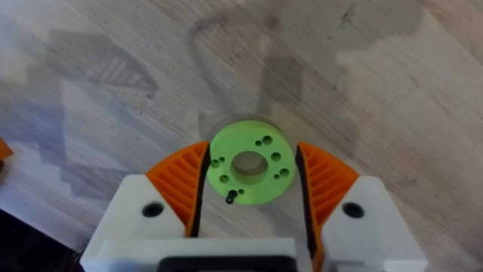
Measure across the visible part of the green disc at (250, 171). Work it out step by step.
Physical size ≈ 8.9 cm
Edge pixels: (247, 204), (256, 121)
Size in pixels = √((256 − 247)² + (204 − 121)²) = 83 px
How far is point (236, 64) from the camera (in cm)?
25.6
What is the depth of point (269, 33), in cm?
24.5
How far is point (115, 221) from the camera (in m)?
0.126
